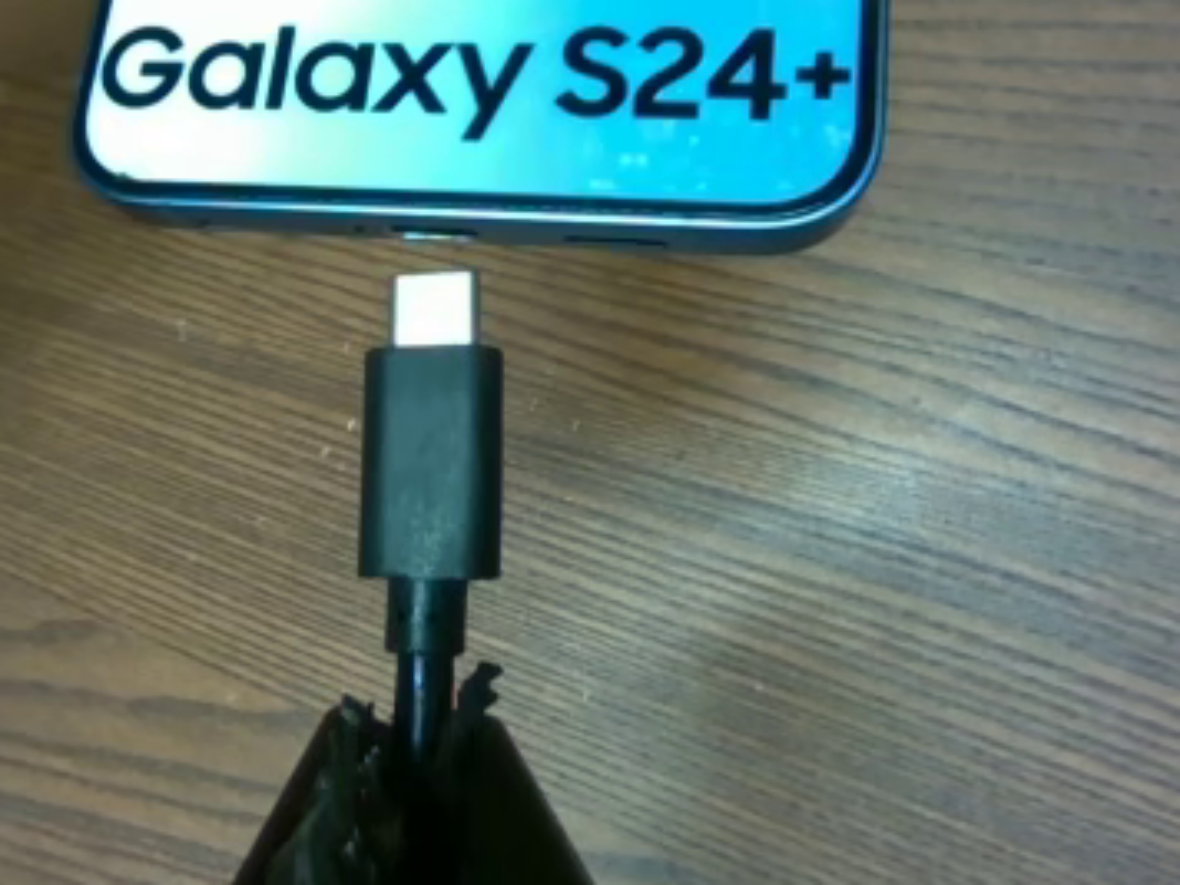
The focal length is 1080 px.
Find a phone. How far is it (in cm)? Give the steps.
Position in the image: (492, 14)
Endpoints: (101, 16), (886, 16)
Span in pixels = 886 - 101 = 785 px
Actual span ≈ 7.3 cm
Depth = focal length * actual span / span in pixels = 1080 * 7.3 / 785 = 10.0 cm
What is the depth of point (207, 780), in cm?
30.3
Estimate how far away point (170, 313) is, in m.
0.338
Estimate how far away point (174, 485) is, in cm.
32.5
